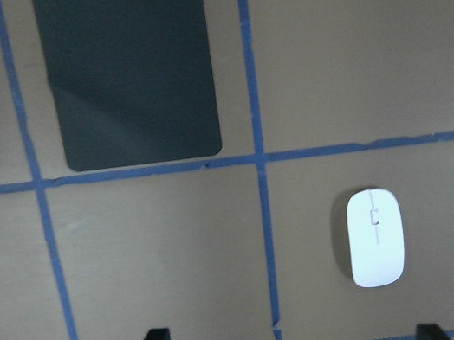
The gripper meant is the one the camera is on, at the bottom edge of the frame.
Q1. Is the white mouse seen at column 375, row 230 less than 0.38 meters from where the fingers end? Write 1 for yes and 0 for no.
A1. 1

